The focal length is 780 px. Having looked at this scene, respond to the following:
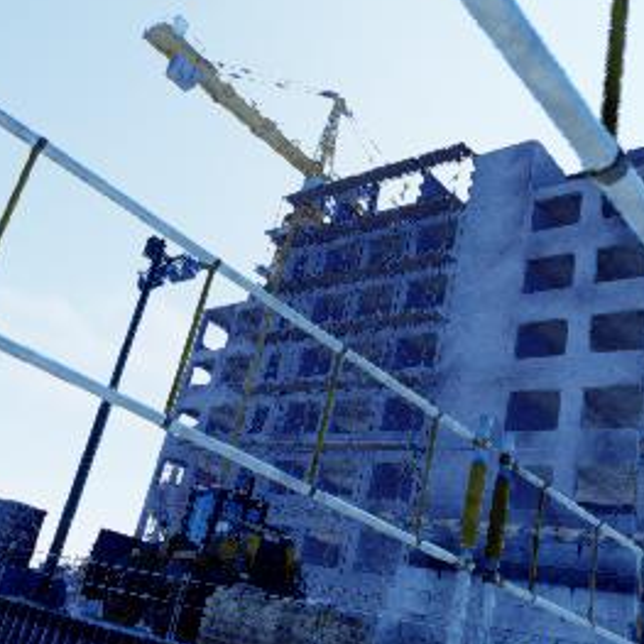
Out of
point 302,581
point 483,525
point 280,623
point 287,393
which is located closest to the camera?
point 280,623

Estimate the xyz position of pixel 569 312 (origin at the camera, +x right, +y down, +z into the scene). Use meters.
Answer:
(12.83, -0.52, 41.77)

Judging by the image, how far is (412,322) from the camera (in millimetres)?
47745

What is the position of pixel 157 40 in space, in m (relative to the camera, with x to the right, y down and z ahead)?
(-14.84, -25.17, 69.12)

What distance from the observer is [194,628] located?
18.9m

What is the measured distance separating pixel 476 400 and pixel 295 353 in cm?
1535

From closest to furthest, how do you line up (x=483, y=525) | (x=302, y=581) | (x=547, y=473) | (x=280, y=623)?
1. (x=280, y=623)
2. (x=302, y=581)
3. (x=483, y=525)
4. (x=547, y=473)

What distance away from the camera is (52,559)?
68.6ft

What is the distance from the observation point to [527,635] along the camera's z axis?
37.8ft

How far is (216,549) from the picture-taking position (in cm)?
2043

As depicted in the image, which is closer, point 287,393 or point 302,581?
point 302,581

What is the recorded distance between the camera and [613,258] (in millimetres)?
43960

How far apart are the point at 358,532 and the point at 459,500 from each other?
643cm

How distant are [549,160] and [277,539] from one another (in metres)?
37.1

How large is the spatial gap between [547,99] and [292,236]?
56486 millimetres

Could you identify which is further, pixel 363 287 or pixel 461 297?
pixel 363 287

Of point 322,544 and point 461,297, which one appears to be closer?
point 461,297

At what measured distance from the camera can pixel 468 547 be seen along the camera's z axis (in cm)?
316

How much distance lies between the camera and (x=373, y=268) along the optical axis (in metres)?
51.2

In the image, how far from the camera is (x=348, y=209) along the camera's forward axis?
197 ft

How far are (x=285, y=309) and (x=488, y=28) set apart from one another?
191 centimetres

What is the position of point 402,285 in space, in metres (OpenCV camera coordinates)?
(5.03, -2.36, 50.52)

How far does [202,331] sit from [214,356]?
12.9 ft
